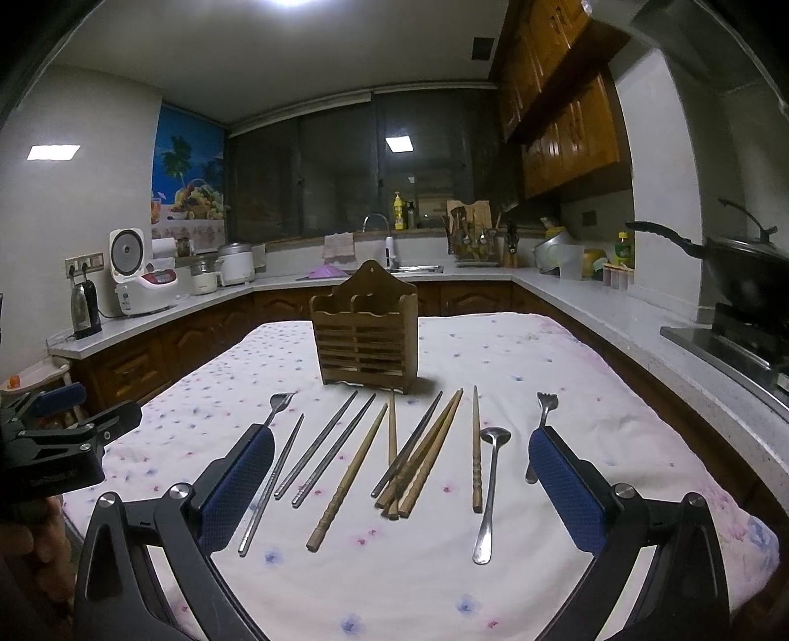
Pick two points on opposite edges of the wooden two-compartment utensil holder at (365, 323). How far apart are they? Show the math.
Real size: about 18.7 cm
Edge pixels: (363, 264), (363, 384)
Size in pixels = 384 - 264 = 120 px
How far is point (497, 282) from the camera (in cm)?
142.9
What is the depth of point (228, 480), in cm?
6.9
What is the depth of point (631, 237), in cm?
98.2
